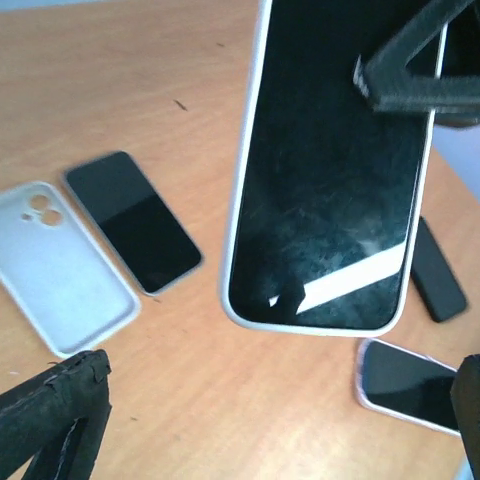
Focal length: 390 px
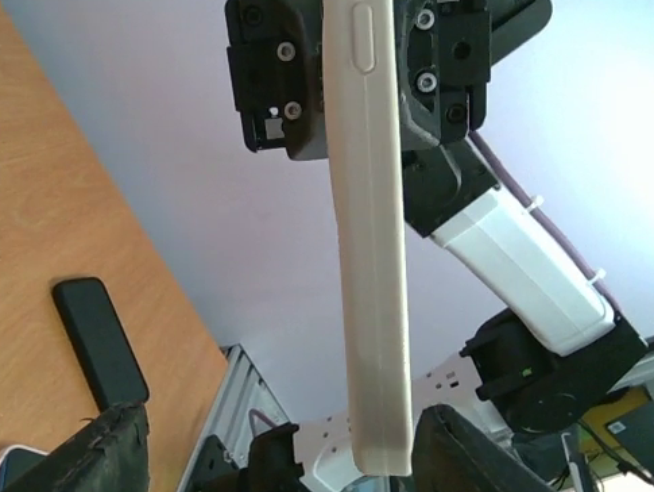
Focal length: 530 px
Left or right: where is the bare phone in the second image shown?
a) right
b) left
b
